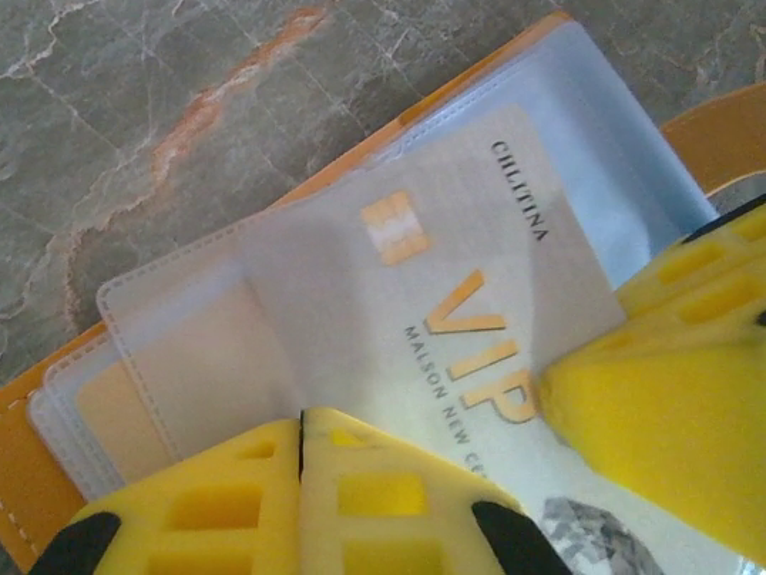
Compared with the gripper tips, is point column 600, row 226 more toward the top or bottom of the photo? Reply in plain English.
Point column 600, row 226 is nearer the top of the photo than the gripper tips.

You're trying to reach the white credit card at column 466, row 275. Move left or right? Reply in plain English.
The answer is right.

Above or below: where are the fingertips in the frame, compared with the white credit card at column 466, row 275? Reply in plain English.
The fingertips appear below the white credit card at column 466, row 275 in the frame.

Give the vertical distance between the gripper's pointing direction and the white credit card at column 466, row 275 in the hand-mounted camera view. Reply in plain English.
Estimate: 2.3 centimeters up.

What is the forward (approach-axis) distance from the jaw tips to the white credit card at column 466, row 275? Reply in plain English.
1.7 centimeters from the fingertips.

